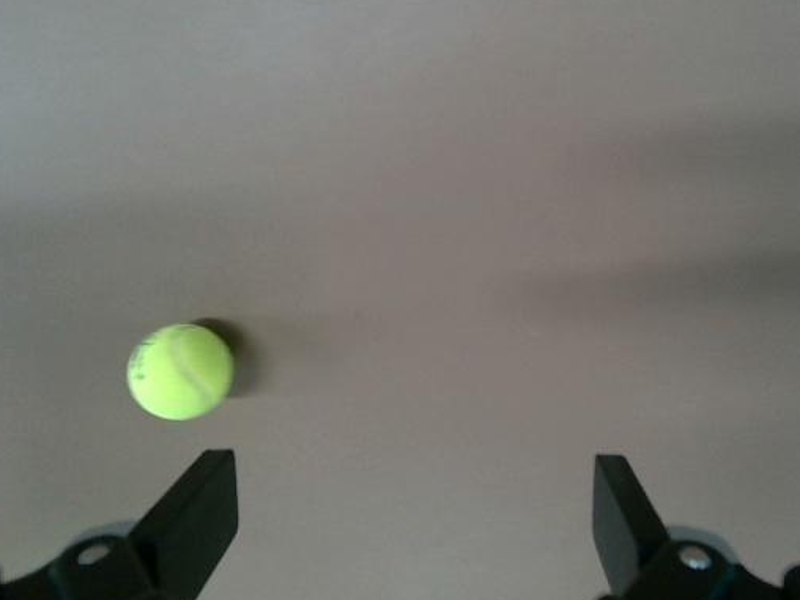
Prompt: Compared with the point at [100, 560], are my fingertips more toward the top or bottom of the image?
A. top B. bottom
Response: A. top

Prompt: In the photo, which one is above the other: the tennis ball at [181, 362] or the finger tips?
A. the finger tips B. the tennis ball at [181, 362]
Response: B. the tennis ball at [181, 362]

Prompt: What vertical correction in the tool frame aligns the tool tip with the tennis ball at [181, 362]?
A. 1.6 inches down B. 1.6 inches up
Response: A. 1.6 inches down

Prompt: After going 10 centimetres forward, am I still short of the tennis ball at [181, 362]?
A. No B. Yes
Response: B. Yes

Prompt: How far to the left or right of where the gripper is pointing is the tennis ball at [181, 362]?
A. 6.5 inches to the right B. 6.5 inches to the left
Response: B. 6.5 inches to the left

